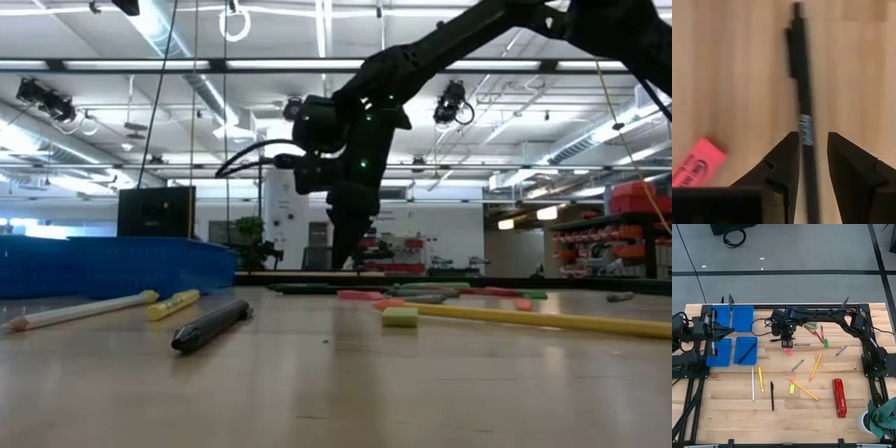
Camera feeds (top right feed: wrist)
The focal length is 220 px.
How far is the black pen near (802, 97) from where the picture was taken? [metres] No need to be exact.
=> Roughly 0.13 m from the viewpoint.
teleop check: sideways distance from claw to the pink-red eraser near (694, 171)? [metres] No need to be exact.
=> Maybe 0.07 m to the left.
